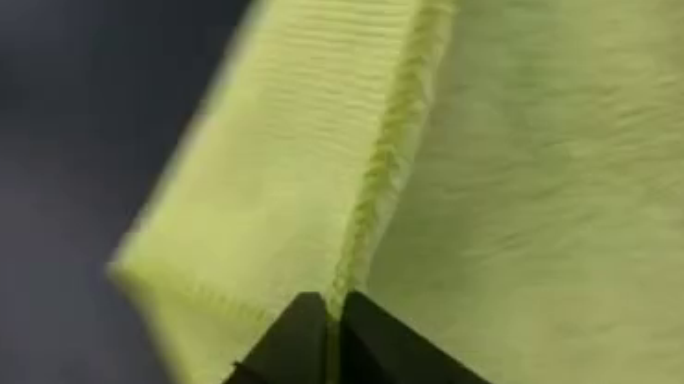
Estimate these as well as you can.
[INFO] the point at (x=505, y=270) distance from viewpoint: 127 mm.
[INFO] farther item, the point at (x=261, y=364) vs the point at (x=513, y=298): The point at (x=513, y=298).
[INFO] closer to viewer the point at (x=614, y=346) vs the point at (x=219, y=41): The point at (x=614, y=346).
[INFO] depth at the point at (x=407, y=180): 133 mm.
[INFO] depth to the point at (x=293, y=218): 140 mm.
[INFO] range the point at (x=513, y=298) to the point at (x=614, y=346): 20 mm.
